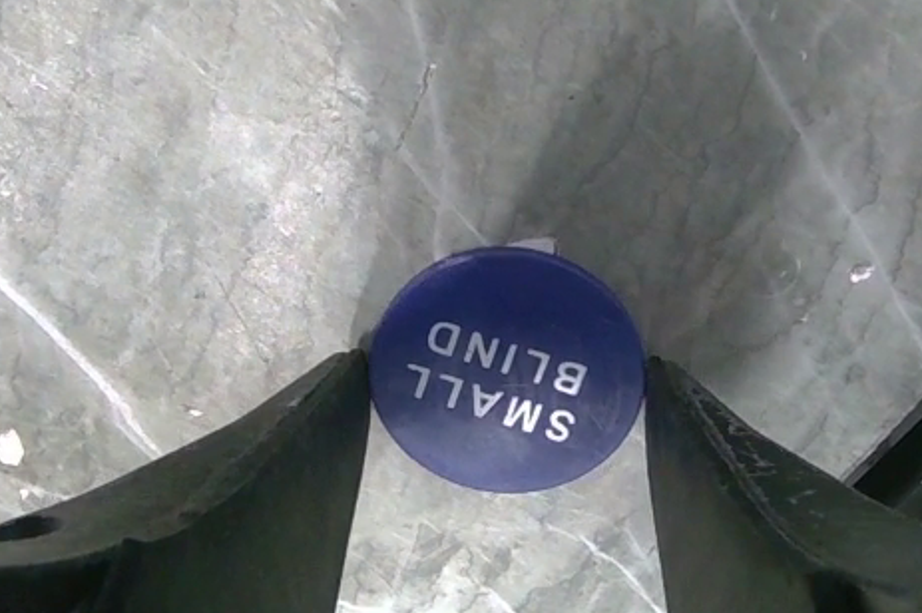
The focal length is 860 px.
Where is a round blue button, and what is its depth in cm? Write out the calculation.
Position in the image: (504, 357)
Edge pixels: (506, 247), (506, 492)
Span in the image = 492 - 247 = 245 px
True span ≈ 4.3 cm
Distance = focal length · true span / span in the image = 860 · 4.3 / 245 = 15.1 cm
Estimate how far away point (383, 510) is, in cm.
16.5
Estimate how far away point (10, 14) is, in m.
0.129
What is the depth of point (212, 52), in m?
0.131
